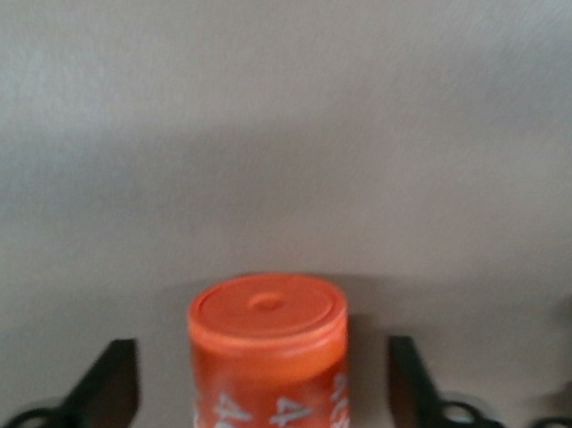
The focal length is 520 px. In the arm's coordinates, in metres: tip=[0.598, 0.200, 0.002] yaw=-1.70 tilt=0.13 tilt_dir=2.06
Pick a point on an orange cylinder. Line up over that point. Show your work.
Orange cylinder: at (270, 332)
Going straight down, the gripper lands at: (263, 357)
Error right in the picture ≈ 0.007 m
Error up in the picture ≈ 0.023 m
Picture right, in the arm's axes = (cos(yaw), sin(yaw)) = (cos(-1.70), sin(-1.70)) = (-0.129, -0.992)
Picture up, in the arm's axes = (-sin(yaw), cos(yaw)) = (0.992, -0.129)
Move = error right × picture right + error up × picture up = 0.007 × (-0.129, -0.992) + 0.023 × (0.992, -0.129) = (0.022, -0.010) m
Goal = tip + move = (0.598, 0.200) + (0.022, -0.010) = (0.620, 0.190) m
Distance to move = √(0.022² + (-0.010)²) = 0.024 m
Already lined up (within 0.02 m)? 0.024 ≥ 0.02, so no
